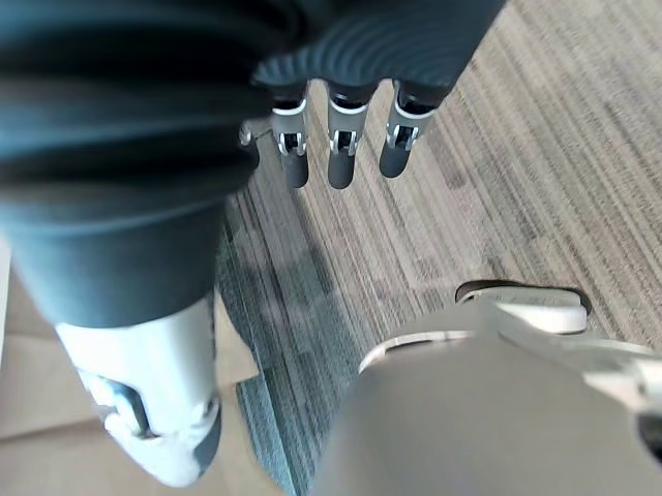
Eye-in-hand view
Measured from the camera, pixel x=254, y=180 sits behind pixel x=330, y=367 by 12cm.
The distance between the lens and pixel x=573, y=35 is 51cm.
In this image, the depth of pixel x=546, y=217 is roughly 51cm.
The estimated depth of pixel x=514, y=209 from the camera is 53cm.
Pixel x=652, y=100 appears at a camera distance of 45cm.
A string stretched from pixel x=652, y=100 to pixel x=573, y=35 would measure 17cm.
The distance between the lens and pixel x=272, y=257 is 77cm.
